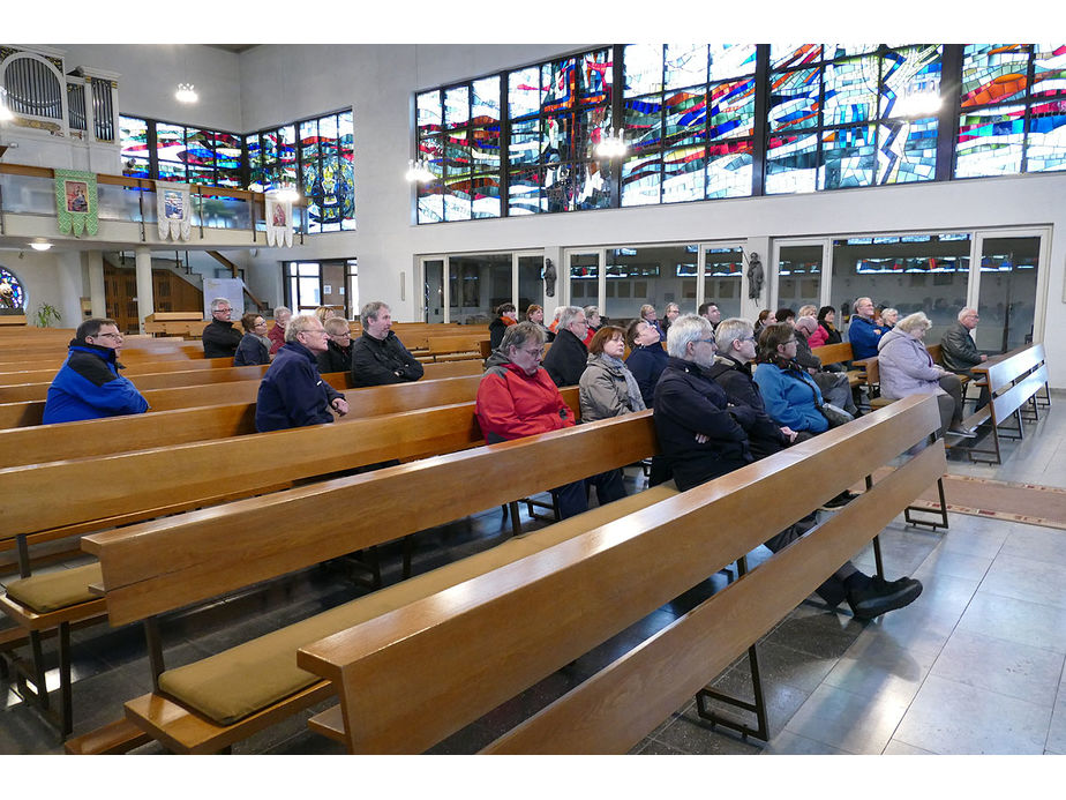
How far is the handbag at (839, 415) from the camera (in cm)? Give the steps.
Edge pixels: (825, 402), (838, 427)
True size: about 15.0 cm
Size in the image = sqrt((838 - 825)^2 + (427 - 402)^2) = 28 px
Focal length: about 740 px
Depth = focal length * true size / size in the image = 740 * 15.0 / 28 = 396.4 cm
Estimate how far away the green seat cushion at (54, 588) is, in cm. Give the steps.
Edge pixels: (8, 597), (101, 579)
True size: about 27.3 cm
Size in the image = sqrt((101 - 8)^2 + (597 - 579)^2) = 95 px
Depth = focal length * true size / size in the image = 740 * 27.3 / 95 = 212.7 cm
